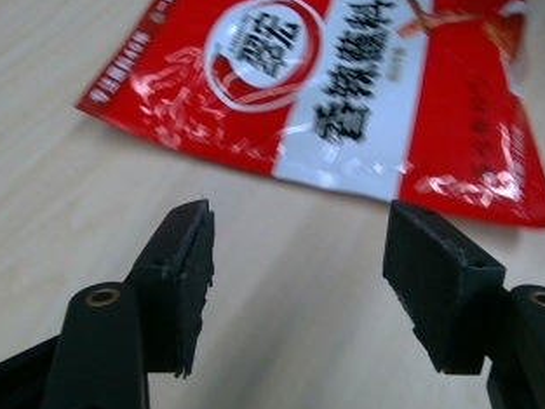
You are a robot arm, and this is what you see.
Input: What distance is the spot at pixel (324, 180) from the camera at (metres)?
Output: It's about 0.184 m away.
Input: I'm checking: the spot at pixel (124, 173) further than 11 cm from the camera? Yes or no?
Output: yes
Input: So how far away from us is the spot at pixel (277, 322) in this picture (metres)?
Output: About 0.159 m from the camera.
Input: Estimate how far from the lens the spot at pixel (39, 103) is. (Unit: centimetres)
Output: It's about 20.5 cm away.
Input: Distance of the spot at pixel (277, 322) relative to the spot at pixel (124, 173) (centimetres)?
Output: That's roughly 10.4 cm.
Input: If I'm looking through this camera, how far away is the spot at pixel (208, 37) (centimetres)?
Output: It's roughly 21.8 cm from the lens.
